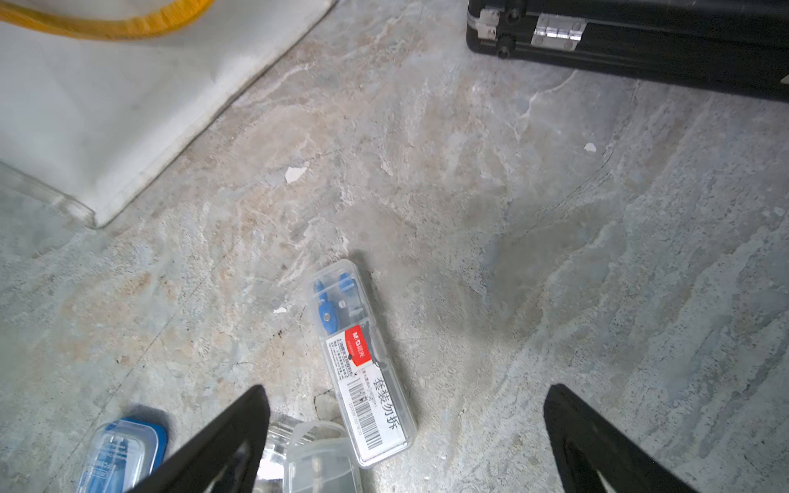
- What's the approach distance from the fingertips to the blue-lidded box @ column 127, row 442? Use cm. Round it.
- 5 cm
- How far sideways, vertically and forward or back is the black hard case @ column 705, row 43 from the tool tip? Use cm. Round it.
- 19 cm right, 12 cm up, 15 cm forward
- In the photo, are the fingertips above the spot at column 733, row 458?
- Yes
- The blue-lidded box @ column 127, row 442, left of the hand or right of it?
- Left
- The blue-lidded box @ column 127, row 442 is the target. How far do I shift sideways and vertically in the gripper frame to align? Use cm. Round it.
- 20 cm left, 12 cm down
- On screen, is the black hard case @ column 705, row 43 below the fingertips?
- No
